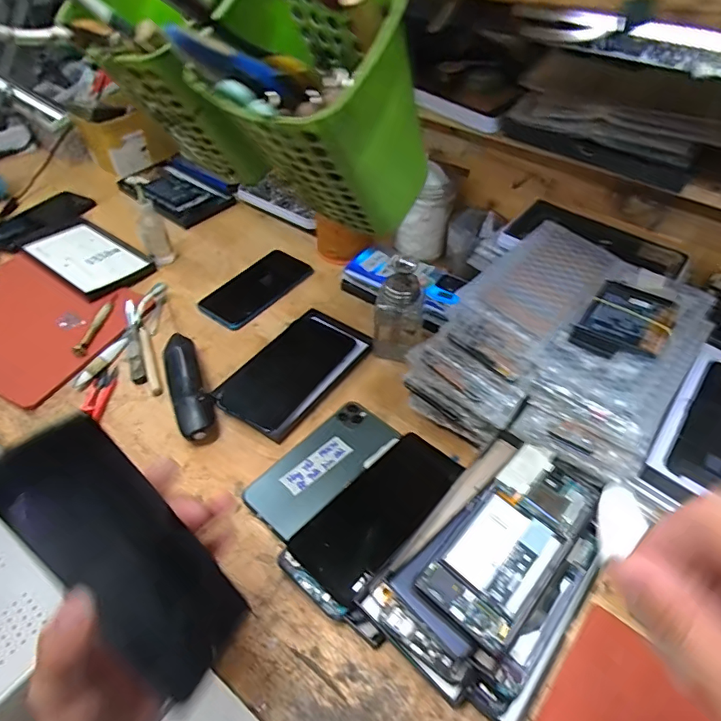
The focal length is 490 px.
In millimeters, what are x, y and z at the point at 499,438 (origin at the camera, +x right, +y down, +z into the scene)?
(124, 69, 437)

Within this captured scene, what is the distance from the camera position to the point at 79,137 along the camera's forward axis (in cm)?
78.0

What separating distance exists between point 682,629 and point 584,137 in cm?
43.3

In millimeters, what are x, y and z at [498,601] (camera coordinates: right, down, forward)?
(96, 168, 341)

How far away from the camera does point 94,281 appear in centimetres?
70.9

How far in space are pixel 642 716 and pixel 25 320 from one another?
120.3 cm

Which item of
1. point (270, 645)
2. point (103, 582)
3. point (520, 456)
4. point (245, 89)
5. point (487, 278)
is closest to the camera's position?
point (245, 89)

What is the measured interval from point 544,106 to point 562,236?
12.3 cm

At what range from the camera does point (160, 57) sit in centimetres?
24.7

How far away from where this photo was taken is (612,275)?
0.47 metres

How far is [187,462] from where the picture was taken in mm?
482

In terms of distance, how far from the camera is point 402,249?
67.7cm

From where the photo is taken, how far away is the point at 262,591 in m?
0.40

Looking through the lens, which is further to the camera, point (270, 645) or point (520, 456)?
point (520, 456)

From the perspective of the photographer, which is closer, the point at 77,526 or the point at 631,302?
the point at 631,302

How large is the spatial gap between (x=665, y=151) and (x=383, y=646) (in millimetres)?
474

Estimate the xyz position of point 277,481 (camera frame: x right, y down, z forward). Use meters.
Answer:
(-0.079, 0.115, 0.463)

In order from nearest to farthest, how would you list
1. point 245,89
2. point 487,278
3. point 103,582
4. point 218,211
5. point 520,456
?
point 245,89, point 520,456, point 487,278, point 103,582, point 218,211

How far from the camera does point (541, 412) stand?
1.365 feet

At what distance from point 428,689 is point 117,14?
480 millimetres

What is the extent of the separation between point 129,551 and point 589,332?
498 mm

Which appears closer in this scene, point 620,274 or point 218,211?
point 620,274

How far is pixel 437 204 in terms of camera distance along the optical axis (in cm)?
61.7
